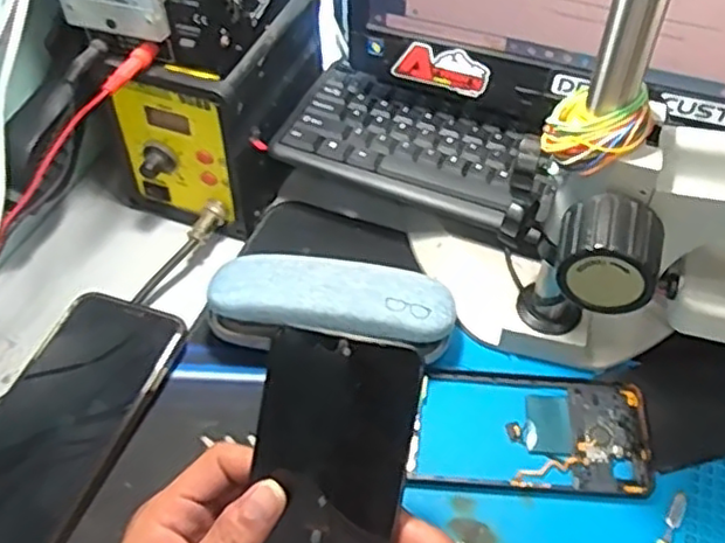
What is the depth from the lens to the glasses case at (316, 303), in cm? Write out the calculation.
Edges: (207, 296), (456, 317)
Physical size across the view ≈ 16.5 cm
Size in pixels = √((456 - 207)² + (317 - 296)²) = 250 px
Focal length ≈ 730 px
Depth = focal length × physical size / size in pixels = 730 × 16.5 / 250 = 48.2 cm
